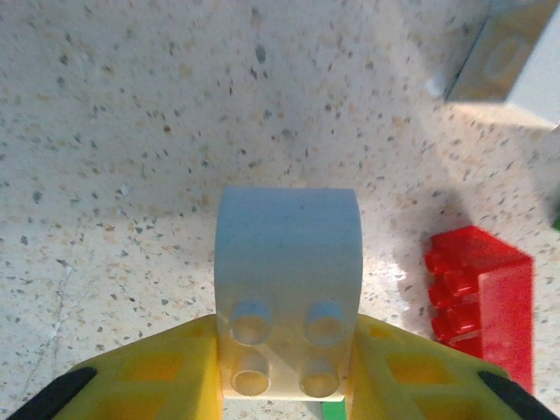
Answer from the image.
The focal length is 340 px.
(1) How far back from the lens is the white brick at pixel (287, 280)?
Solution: About 0.077 m.
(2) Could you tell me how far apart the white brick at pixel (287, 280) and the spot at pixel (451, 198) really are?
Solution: About 0.090 m.
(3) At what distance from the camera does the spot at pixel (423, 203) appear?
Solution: About 0.135 m.
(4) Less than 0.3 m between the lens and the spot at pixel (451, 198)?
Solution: Yes.
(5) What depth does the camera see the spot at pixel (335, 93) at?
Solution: About 0.120 m.
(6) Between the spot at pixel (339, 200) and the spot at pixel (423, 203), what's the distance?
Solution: About 0.063 m.
